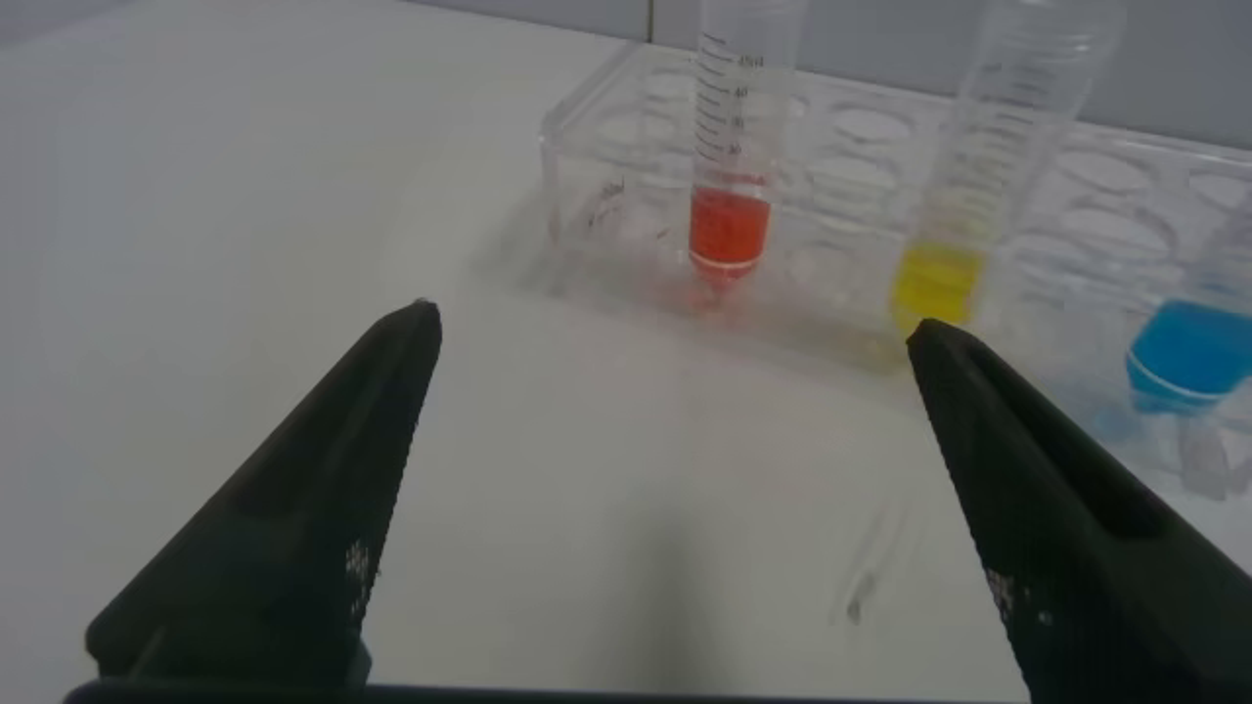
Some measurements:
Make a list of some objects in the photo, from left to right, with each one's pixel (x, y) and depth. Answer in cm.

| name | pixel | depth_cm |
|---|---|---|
| tube with red liquid | [746, 49] | 18.3 |
| tube with yellow liquid | [1035, 65] | 15.8 |
| tube with blue liquid | [1196, 349] | 18.2 |

